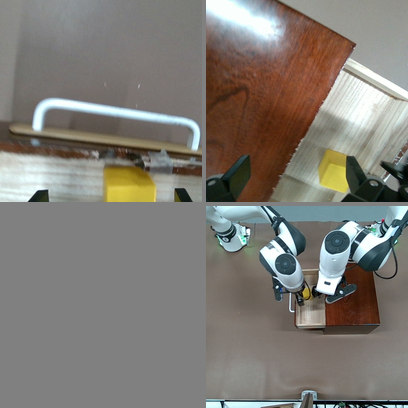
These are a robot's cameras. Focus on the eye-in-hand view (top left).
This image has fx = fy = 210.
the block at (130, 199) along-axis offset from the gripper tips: 2.7 centimetres.
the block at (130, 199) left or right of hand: Right.
